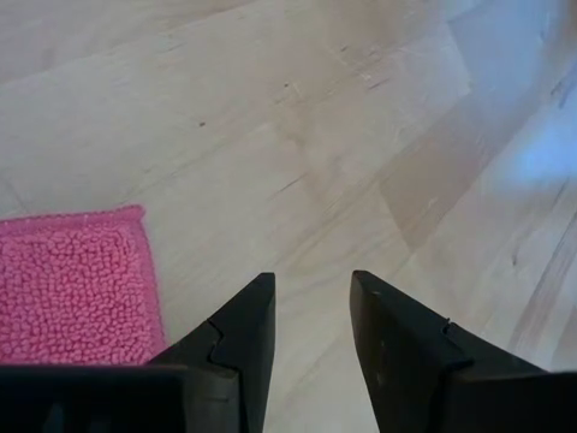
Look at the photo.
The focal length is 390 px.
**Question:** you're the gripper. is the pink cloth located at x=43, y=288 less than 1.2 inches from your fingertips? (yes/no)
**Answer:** no

